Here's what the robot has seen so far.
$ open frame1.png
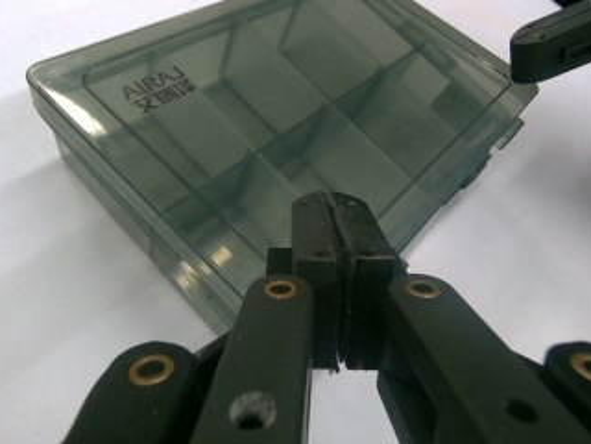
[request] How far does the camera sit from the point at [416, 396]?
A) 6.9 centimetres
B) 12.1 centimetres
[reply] A
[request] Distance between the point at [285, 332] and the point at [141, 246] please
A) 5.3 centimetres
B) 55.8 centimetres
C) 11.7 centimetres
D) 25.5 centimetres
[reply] C
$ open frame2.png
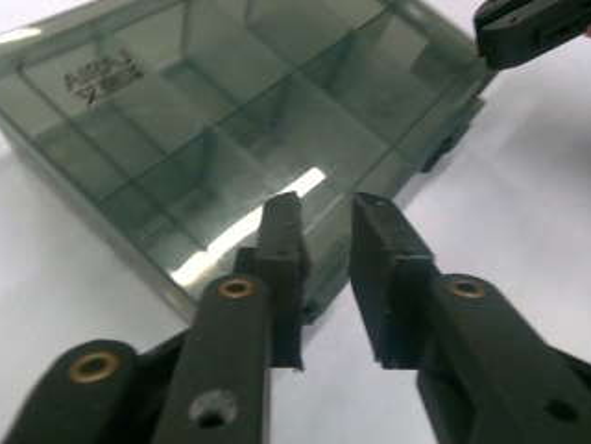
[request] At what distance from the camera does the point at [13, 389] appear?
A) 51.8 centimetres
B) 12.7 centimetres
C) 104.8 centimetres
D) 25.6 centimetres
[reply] B
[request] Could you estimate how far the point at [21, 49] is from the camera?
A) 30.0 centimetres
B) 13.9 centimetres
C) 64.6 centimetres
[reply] B
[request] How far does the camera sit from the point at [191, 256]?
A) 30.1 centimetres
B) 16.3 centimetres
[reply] B
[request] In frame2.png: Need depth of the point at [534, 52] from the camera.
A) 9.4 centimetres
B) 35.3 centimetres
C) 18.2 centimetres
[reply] C
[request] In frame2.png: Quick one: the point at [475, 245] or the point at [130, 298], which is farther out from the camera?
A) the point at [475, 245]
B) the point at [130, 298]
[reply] A
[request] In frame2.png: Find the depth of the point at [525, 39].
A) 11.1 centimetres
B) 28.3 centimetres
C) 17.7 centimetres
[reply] C
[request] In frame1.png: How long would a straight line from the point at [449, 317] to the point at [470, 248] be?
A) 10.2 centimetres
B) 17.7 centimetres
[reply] B
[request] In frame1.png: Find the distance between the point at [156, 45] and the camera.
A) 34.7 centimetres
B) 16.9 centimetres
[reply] B
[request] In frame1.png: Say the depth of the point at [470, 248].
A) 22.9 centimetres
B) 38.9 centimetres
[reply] A
